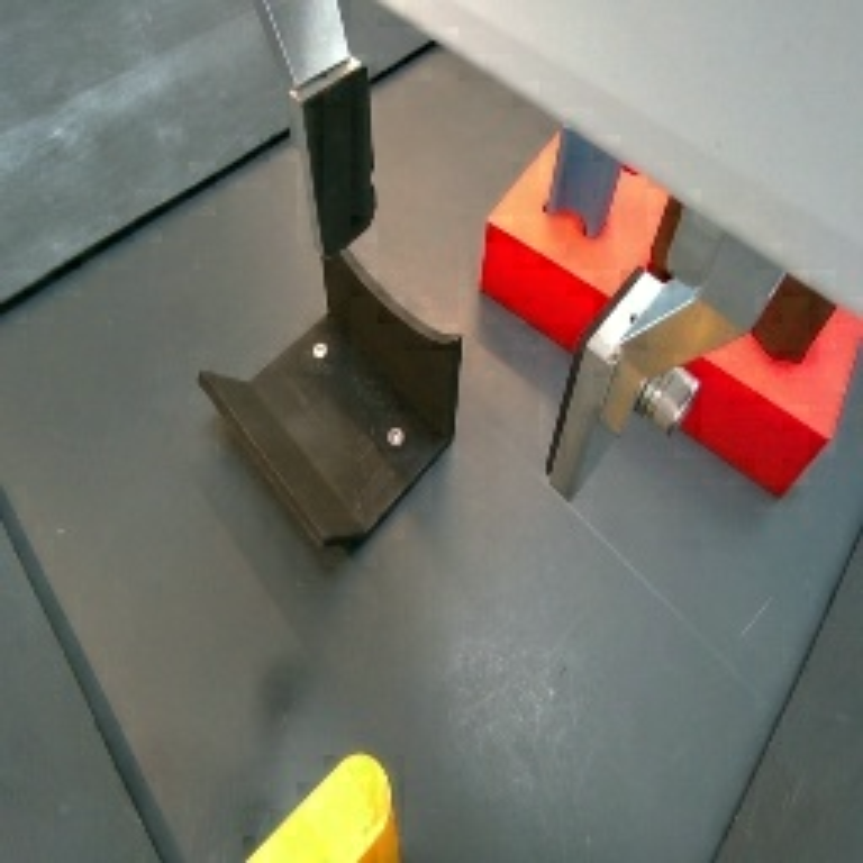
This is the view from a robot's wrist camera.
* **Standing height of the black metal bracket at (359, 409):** 6.2 cm
